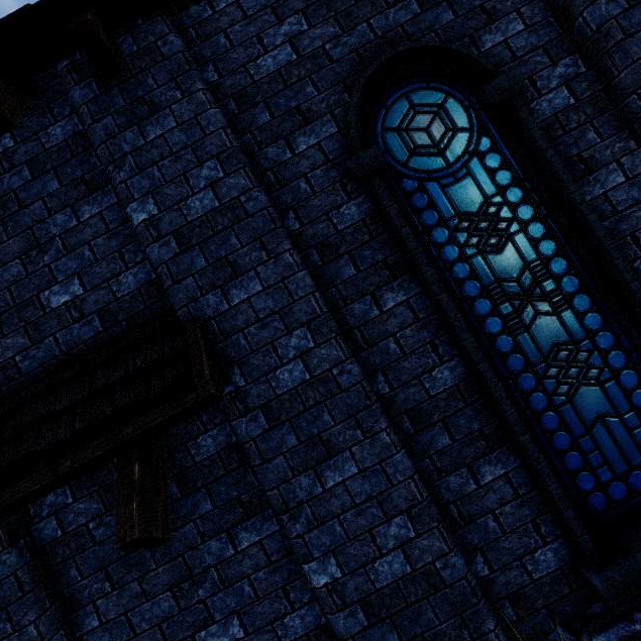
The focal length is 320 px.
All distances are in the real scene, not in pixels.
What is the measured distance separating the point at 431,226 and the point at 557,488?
214 centimetres

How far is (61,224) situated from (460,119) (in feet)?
11.5

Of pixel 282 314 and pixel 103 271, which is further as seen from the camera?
pixel 103 271

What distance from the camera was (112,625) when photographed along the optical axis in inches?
98.6

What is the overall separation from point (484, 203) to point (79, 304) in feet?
11.3

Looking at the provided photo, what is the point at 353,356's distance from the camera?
2388mm

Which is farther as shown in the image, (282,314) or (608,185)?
(608,185)

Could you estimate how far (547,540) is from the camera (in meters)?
2.39

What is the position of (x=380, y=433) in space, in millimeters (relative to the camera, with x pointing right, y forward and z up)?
(425, 2300, -807)

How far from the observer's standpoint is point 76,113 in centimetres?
284

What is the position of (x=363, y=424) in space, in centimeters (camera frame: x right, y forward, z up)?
(31, 231, -75)

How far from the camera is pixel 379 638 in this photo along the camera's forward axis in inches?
86.6

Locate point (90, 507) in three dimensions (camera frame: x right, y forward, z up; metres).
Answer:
(-1.84, 2.58, -1.49)

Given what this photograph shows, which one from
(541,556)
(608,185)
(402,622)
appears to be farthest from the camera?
(608,185)

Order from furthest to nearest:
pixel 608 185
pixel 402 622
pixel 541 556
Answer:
pixel 608 185, pixel 541 556, pixel 402 622

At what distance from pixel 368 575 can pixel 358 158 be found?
305 cm

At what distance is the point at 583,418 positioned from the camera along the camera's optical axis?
2462 mm

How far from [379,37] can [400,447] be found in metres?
3.34

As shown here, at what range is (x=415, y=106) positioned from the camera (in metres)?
2.72

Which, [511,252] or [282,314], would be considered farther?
[511,252]

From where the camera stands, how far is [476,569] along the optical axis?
240 centimetres

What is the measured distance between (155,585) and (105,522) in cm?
63

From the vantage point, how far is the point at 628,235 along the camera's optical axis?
8.27ft
